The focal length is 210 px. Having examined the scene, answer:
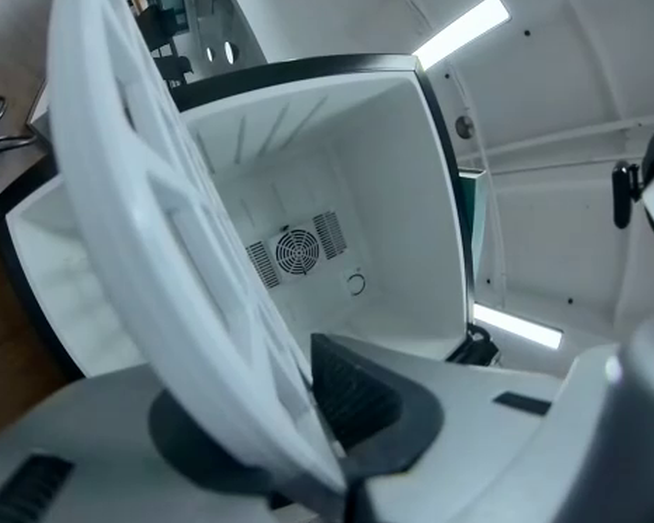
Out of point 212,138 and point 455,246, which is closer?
point 212,138

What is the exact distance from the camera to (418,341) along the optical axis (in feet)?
1.067

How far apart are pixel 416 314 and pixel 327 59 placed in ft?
1.270

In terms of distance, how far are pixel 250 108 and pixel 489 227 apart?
9.406 feet

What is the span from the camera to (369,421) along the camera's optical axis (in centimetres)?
7.5

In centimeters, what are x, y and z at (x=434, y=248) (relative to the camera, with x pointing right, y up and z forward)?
(14.6, 1.4, 27.9)

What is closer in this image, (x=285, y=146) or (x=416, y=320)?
(x=285, y=146)

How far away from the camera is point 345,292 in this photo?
1.420 ft

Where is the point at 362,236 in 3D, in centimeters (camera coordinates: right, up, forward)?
(7.1, 4.9, 41.9)

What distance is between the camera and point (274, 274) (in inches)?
14.25

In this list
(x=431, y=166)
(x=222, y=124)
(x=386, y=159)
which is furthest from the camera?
(x=386, y=159)

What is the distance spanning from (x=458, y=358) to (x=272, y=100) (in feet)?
1.309

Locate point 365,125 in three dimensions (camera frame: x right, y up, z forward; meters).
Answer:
(0.057, 0.182, 0.252)

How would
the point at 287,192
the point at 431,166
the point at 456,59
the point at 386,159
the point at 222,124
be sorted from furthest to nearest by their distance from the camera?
the point at 456,59 → the point at 287,192 → the point at 386,159 → the point at 431,166 → the point at 222,124

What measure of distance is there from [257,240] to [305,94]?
24.2 cm

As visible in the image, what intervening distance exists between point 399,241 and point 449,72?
2805 millimetres

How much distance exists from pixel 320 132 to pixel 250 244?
20.9 centimetres

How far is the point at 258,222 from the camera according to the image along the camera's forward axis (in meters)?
0.330

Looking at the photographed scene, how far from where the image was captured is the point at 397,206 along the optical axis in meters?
0.299

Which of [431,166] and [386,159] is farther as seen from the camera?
[386,159]

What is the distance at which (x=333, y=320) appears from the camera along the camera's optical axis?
0.434m

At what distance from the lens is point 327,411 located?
0.326ft

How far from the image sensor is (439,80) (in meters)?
1.855
